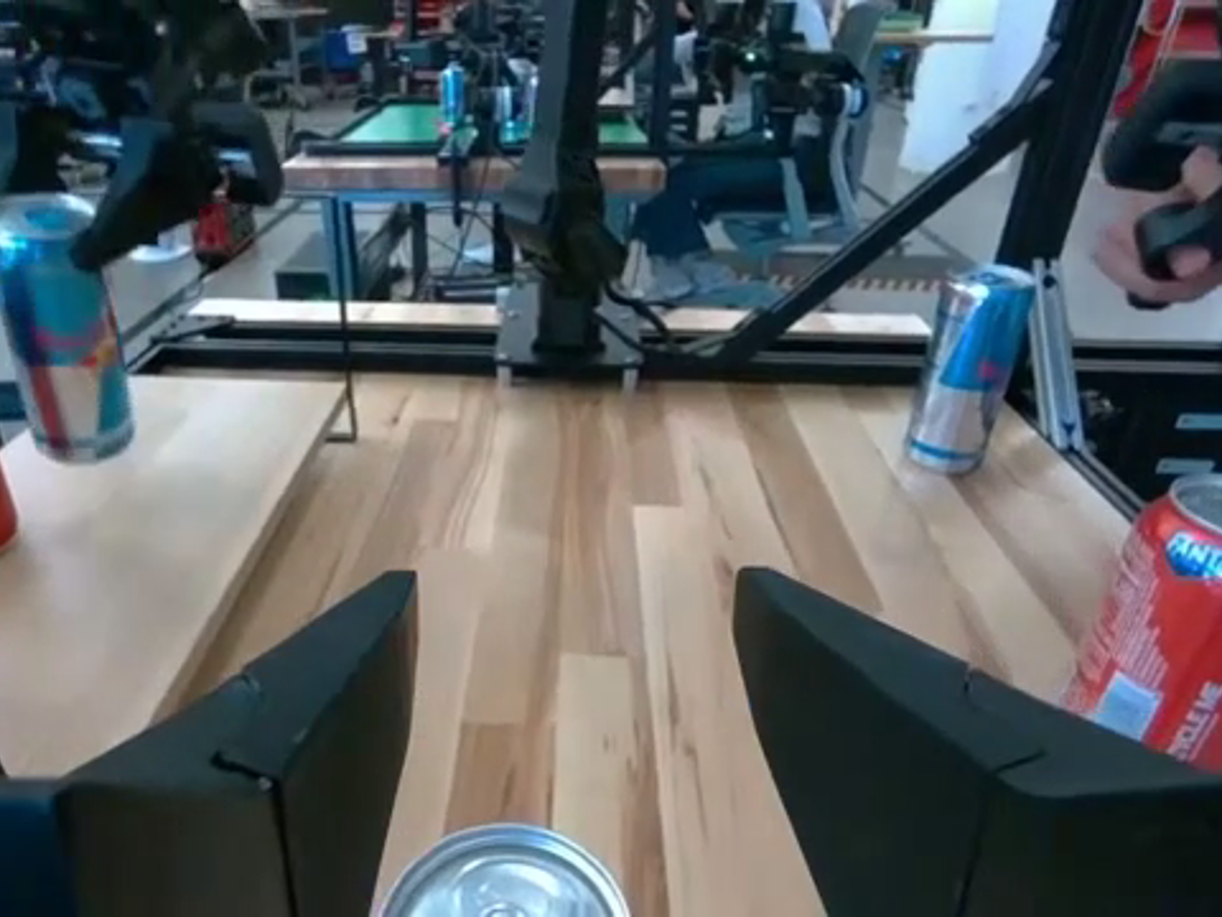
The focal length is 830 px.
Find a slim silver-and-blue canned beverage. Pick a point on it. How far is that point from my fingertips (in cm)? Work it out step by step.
Where the fingertips would meet: at (586, 610), depth: about 11.0 cm
Slim silver-and-blue canned beverage: at (54, 294), depth: about 40.1 cm
Forward = object depth - fingertip depth = 40.1 - 11.0 = 29.1 cm
Right of the fingertips: about -23.3 cm
Down from the fingertips: about -10.3 cm
Total distance = sqrt(forward^2 + right^2 + down^2) = sqrt(29.1^2 + (-23.3)^2 + (-10.3)^2) = 38.7 cm
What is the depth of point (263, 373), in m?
0.73
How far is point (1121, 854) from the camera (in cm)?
4.8
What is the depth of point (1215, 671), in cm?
30.9
